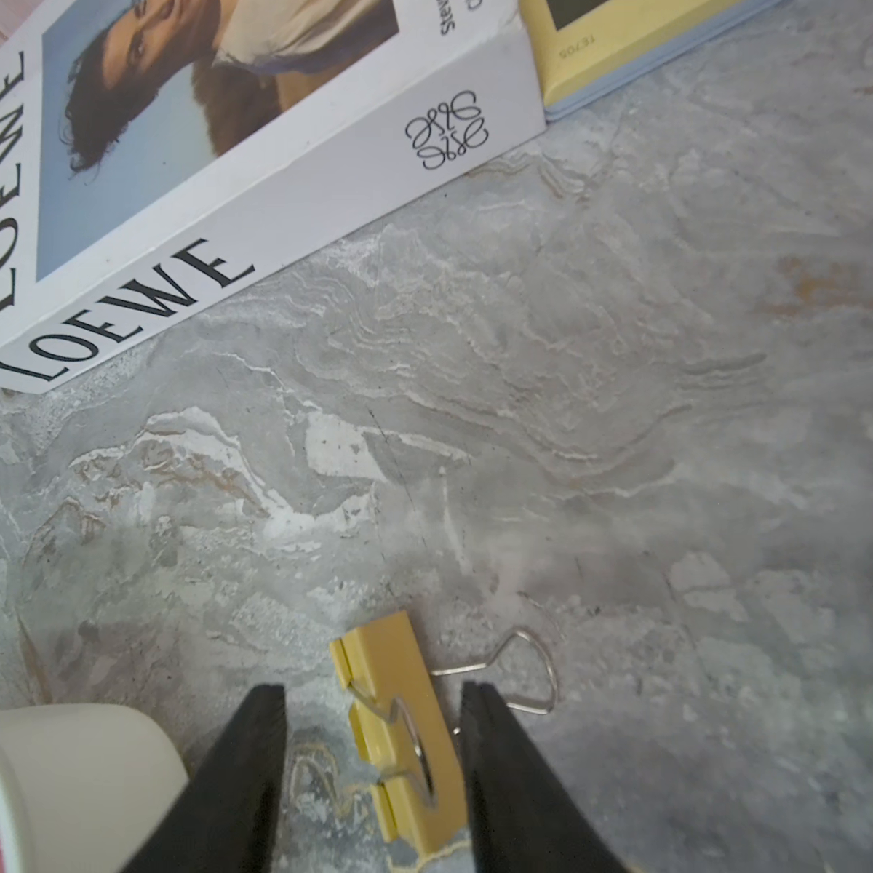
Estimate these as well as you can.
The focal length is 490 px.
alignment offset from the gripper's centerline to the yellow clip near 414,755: right: 0.9 centimeters, down: 3.8 centimeters
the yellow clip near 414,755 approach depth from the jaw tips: 1.5 centimeters
